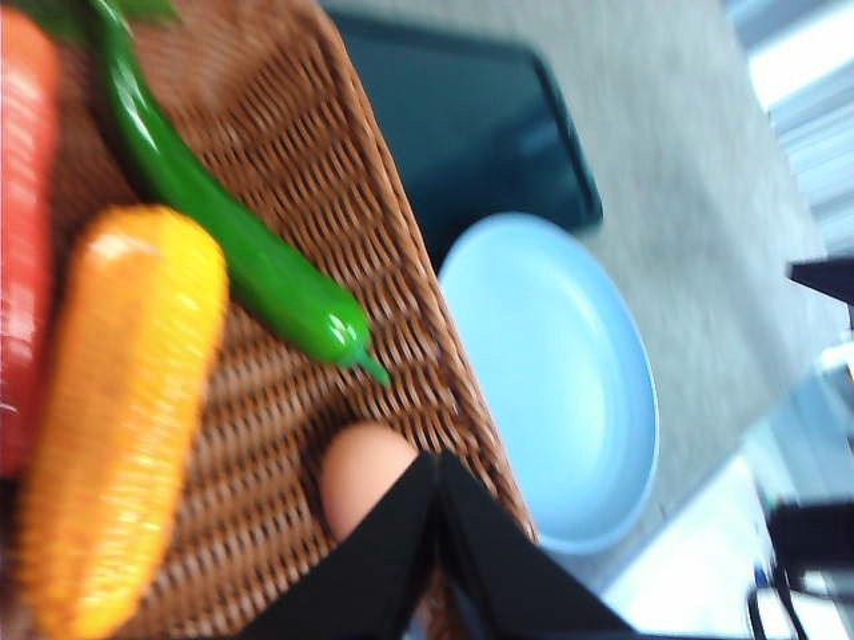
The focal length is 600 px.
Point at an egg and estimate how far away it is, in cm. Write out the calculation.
Position in the image: (358, 470)
Endpoints: (323, 506), (392, 429)
Apparent size = sqrt((392 - 323)^2 + (506 - 429)^2) = 103 px
Actual size ≈ 4.1 cm
Depth = focal length * actual size / apparent size = 600 * 4.1 / 103 = 23.9 cm
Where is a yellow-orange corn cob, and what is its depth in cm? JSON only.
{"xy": [127, 402], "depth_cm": 18.1}
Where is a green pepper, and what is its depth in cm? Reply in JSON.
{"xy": [242, 240], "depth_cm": 24.4}
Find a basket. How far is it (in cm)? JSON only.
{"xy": [314, 175], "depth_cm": 28.1}
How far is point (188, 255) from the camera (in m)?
0.205
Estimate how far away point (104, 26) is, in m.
0.207
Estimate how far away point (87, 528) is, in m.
0.168
